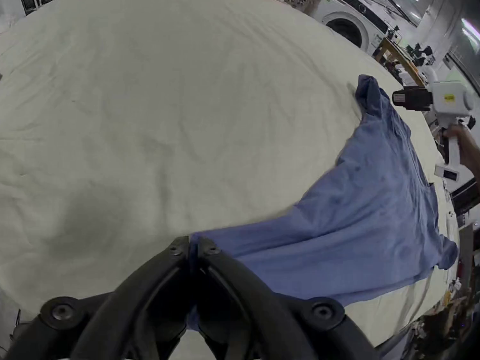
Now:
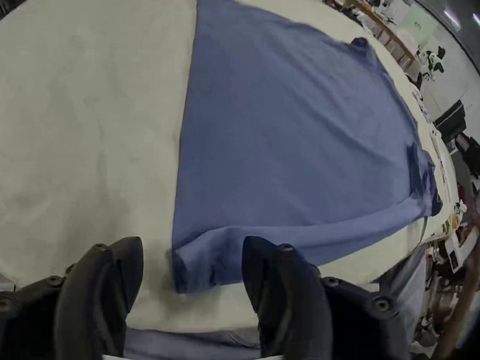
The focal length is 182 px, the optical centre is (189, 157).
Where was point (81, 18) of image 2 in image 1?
[146, 27]
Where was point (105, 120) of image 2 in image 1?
[166, 180]
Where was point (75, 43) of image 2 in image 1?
[138, 58]
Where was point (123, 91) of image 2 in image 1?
[191, 147]
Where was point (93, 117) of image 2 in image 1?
[153, 171]
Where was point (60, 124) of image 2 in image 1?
[109, 167]
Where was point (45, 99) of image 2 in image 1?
[93, 124]
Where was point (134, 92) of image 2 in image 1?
[205, 152]
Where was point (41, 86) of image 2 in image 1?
[90, 103]
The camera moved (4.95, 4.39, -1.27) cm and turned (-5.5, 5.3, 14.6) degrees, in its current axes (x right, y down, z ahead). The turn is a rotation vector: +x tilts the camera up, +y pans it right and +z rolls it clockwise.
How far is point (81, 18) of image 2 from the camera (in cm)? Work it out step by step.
In image 1: (146, 27)
Lens distortion: too large to triangulate
Estimated depth ≈ 22.0 cm
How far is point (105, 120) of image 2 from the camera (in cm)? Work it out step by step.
In image 1: (166, 180)
Lens distortion: too large to triangulate
Estimated depth ≈ 15.2 cm
